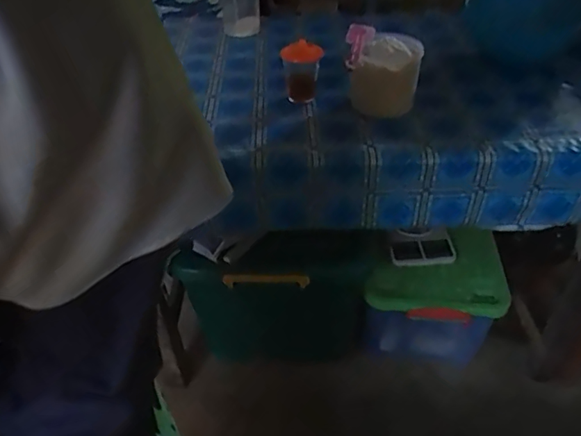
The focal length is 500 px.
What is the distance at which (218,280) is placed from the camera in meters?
1.167

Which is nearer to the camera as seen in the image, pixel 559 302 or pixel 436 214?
pixel 436 214

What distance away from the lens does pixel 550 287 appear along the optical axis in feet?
4.040

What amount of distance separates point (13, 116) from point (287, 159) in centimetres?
68.8

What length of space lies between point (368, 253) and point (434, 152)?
0.875 feet

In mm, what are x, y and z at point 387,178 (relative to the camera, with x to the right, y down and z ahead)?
(160, -66, 824)

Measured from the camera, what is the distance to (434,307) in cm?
107.4

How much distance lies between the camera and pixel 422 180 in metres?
0.849

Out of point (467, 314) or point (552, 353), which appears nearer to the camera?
point (467, 314)

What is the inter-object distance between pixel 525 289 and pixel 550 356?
17.1 cm

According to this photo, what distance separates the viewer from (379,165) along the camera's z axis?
81.1cm

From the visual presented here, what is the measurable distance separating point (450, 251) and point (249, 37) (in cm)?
72.5

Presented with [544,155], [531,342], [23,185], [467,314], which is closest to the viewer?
[23,185]

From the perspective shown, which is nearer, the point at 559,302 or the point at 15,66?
the point at 15,66

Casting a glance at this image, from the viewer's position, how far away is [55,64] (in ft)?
0.498

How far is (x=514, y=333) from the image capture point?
4.029ft

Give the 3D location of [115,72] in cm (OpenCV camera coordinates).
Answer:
(-5.9, -4.9, 16.8)

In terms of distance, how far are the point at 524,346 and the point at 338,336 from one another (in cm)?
45.3

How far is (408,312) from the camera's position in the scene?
111.1cm

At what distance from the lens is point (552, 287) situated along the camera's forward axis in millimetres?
1228

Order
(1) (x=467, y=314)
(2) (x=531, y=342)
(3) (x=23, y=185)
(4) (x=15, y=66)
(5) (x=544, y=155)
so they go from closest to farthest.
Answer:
(4) (x=15, y=66)
(3) (x=23, y=185)
(5) (x=544, y=155)
(1) (x=467, y=314)
(2) (x=531, y=342)

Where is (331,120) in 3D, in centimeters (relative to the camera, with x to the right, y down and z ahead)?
(7.3, -17.6, 89.9)

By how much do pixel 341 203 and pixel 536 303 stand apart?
2.365ft
